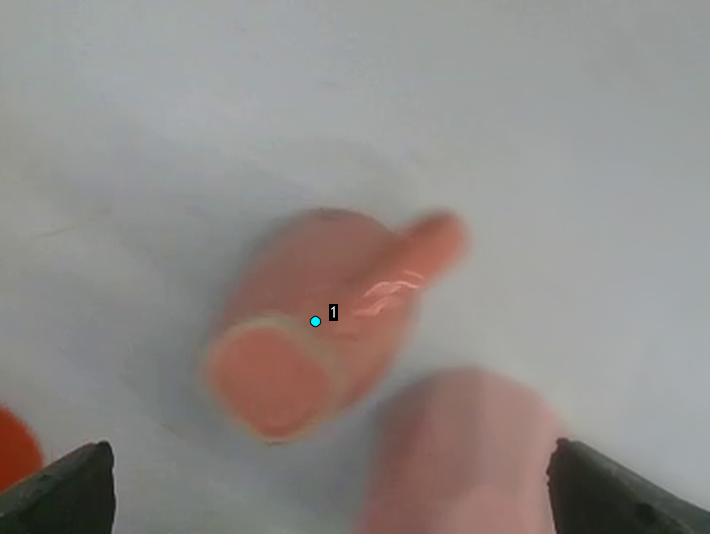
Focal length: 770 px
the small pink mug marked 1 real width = 58 millimetres
